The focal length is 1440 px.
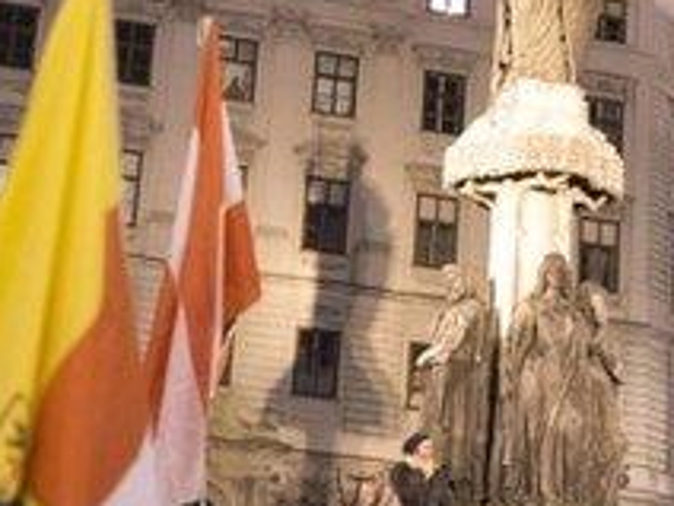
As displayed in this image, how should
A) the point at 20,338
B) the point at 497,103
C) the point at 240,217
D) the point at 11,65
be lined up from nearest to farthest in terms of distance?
the point at 20,338, the point at 240,217, the point at 497,103, the point at 11,65

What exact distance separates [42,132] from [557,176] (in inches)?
463

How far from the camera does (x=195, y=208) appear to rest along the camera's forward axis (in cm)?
510

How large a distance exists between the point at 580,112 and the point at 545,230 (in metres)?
1.31

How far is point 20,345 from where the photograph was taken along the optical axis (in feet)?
8.97

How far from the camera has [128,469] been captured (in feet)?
9.69

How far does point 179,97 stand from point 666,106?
13124 millimetres

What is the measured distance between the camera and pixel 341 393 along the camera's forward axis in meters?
34.3

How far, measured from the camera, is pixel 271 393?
110ft

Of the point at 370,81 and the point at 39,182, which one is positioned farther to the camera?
the point at 370,81

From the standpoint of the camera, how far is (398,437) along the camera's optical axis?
113ft

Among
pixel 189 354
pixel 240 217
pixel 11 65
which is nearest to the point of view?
pixel 189 354

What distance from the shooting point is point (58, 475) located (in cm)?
273

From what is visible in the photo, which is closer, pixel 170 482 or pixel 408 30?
pixel 170 482

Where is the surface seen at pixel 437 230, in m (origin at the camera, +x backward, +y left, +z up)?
(-36.28, -2.43, 0.54)

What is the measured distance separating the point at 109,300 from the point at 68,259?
0.44 ft

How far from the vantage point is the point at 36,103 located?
114 inches

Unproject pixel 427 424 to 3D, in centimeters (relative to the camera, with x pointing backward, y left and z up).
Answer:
(-1437, -88, -170)

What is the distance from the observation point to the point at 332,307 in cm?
3488

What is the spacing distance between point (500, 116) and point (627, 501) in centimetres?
2273

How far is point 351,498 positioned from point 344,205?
8.14 metres

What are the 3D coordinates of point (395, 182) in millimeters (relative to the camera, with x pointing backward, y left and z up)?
(-36251, -1411, 1717)

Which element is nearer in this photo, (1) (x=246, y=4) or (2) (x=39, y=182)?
(2) (x=39, y=182)
